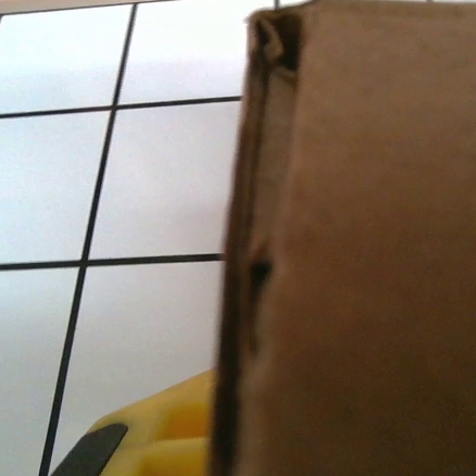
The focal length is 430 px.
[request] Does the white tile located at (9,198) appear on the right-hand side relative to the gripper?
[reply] no
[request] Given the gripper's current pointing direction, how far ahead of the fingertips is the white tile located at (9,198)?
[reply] around 14.1 centimeters
